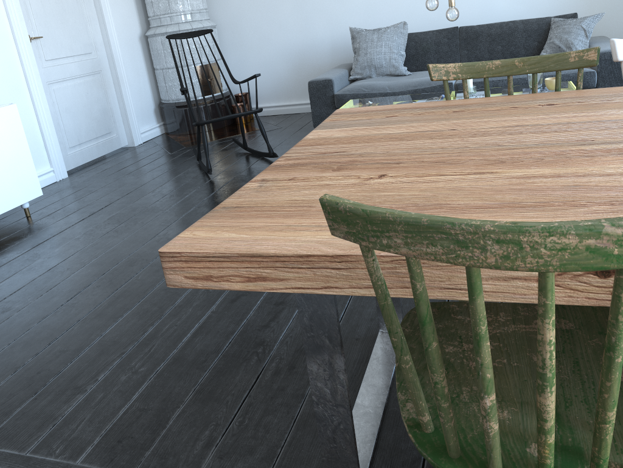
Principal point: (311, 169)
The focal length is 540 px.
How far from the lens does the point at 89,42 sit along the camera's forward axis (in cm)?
485

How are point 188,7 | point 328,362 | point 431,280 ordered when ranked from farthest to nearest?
point 188,7
point 328,362
point 431,280

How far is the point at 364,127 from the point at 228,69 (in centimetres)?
306

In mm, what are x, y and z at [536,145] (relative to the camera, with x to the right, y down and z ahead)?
(446, -49, 1061)

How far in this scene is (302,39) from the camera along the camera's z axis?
552 cm

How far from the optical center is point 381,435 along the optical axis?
4.37ft

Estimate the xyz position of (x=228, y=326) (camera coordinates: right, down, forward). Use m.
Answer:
(-0.30, 0.56, 1.91)

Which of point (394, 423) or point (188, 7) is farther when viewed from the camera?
point (188, 7)

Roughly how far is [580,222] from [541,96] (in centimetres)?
108

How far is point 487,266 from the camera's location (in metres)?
0.52

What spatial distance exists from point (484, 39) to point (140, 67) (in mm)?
3329

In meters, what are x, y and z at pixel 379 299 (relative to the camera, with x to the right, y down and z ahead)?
(0.08, 0.15, 0.63)

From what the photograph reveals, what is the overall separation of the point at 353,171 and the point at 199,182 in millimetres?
2810

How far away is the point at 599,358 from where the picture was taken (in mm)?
846

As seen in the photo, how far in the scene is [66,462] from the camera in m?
1.39

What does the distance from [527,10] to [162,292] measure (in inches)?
162

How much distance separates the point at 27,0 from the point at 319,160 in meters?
4.02

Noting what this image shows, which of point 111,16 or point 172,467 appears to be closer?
point 172,467

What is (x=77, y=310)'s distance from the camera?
2.18m

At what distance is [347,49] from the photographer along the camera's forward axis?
5408mm

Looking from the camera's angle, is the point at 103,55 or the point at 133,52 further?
the point at 133,52

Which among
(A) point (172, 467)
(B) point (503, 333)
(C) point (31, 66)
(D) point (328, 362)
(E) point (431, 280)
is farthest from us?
(C) point (31, 66)

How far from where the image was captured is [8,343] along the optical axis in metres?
2.01
